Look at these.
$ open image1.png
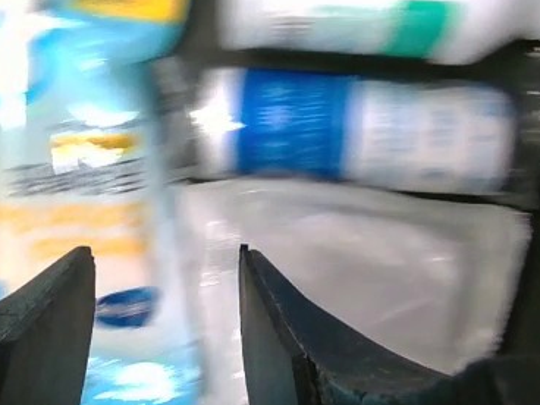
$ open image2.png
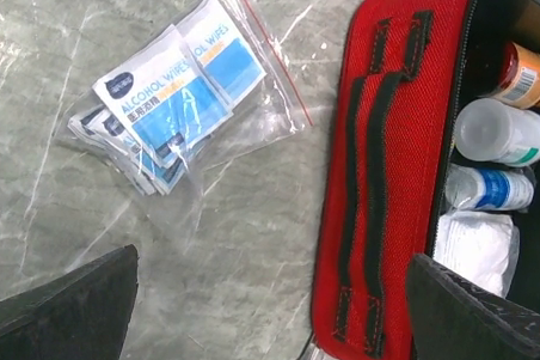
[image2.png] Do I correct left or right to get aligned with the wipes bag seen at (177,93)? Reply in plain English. Going by the photo, left.
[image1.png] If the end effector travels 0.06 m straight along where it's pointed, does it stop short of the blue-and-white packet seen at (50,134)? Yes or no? No
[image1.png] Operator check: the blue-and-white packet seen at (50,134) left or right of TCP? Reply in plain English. left
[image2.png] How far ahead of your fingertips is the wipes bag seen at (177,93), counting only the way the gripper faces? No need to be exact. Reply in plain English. 0.10 m.
